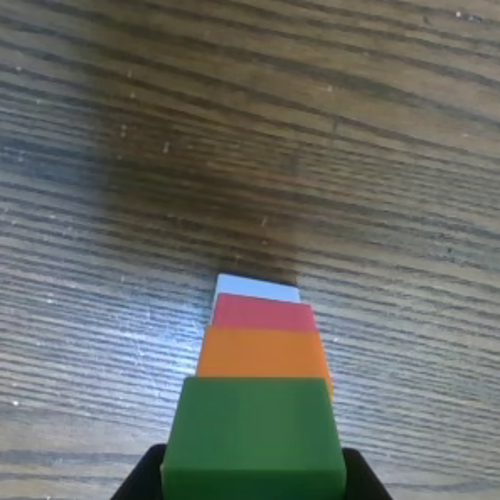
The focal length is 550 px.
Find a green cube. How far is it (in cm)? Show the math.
Position in the image: (255, 468)
Edges: (163, 487), (343, 490)
Size in pixels = √((343 - 163)² + (490 - 487)²) = 180 px
Real size ≈ 2.6 cm
Depth = focal length × real size / size in pixels = 550 × 2.6 / 180 = 7.9 cm
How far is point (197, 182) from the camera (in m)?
0.163
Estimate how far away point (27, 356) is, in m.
0.183
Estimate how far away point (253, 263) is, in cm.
17.2
